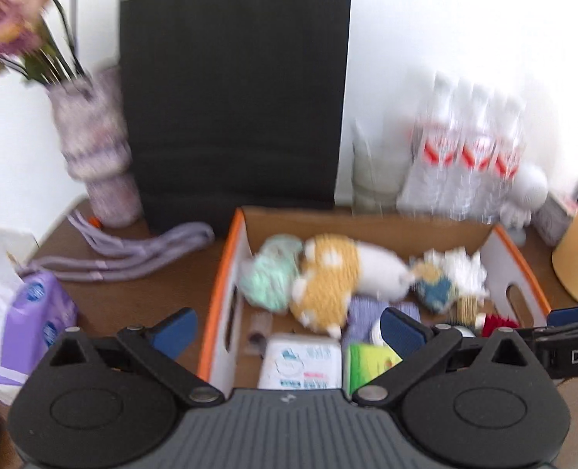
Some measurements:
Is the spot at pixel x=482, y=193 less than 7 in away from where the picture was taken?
No.
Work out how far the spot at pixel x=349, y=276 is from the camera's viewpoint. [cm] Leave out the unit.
27.1
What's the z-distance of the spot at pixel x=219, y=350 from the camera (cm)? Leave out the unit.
20.1
